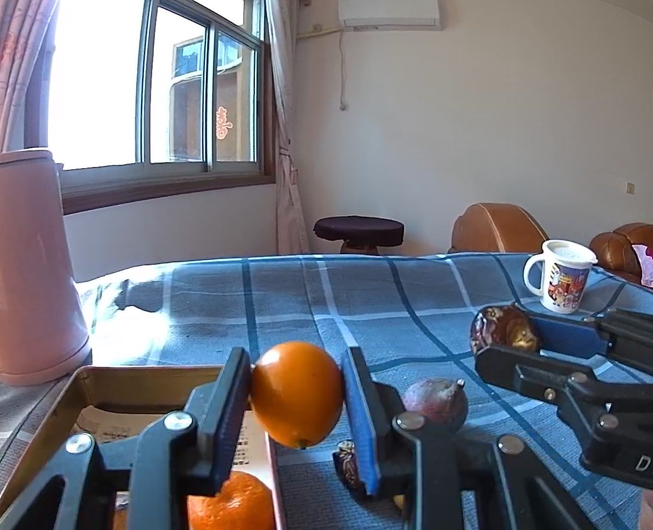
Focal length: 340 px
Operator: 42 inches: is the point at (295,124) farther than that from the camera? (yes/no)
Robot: yes
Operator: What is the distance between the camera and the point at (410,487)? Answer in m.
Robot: 0.063 metres
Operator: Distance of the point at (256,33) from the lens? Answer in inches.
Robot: 80.3 inches
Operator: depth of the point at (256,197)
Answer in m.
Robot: 2.198 metres
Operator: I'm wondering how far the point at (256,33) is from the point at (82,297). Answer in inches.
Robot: 95.6 inches
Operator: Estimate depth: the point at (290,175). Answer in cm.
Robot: 240.8 centimetres
